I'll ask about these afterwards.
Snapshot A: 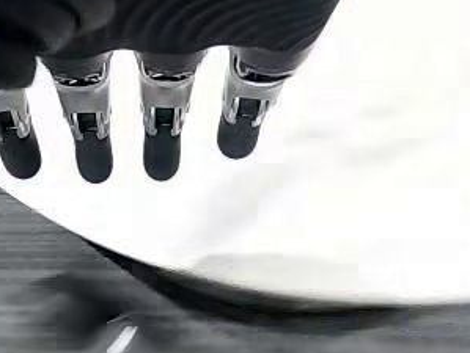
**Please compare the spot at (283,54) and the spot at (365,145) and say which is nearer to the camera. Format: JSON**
{"answer": "spot at (283,54)"}

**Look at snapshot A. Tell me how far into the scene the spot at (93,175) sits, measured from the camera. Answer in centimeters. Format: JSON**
{"answer_cm": 16.9}

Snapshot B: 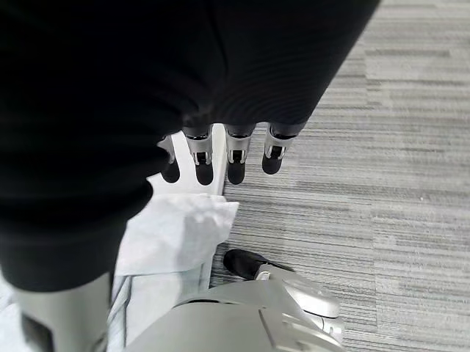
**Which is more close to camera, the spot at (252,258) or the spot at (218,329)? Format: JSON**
{"answer": "spot at (218,329)"}

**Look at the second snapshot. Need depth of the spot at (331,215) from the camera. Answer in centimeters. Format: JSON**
{"answer_cm": 64.0}

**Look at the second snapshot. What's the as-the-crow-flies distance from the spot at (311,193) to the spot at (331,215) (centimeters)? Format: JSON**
{"answer_cm": 7.9}

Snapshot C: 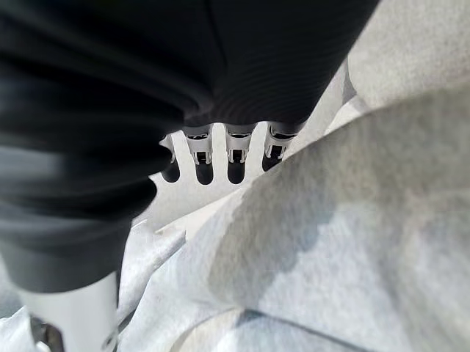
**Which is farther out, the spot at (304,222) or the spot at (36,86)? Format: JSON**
{"answer": "spot at (304,222)"}

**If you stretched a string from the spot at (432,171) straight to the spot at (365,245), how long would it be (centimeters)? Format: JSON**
{"answer_cm": 3.3}

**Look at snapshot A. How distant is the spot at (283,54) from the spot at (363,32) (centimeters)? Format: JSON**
{"answer_cm": 19.4}

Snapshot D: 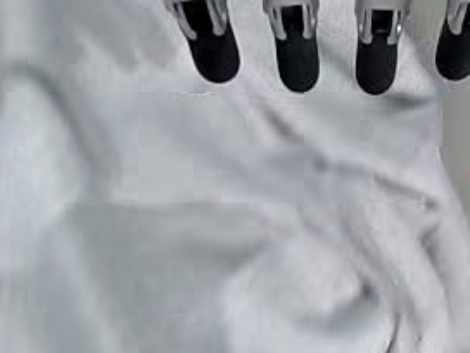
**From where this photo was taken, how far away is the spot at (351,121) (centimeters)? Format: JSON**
{"answer_cm": 41.9}

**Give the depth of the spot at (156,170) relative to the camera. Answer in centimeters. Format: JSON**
{"answer_cm": 29.4}

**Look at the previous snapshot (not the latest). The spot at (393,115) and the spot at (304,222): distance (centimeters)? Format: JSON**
{"answer_cm": 5.3}

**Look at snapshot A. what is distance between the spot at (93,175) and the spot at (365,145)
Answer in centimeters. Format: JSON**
{"answer_cm": 15.7}

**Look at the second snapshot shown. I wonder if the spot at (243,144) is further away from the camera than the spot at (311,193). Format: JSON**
{"answer": false}

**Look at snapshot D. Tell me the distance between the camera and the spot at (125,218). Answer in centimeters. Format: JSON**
{"answer_cm": 27.6}

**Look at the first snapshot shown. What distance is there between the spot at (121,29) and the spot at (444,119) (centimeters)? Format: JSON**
{"answer_cm": 22.4}

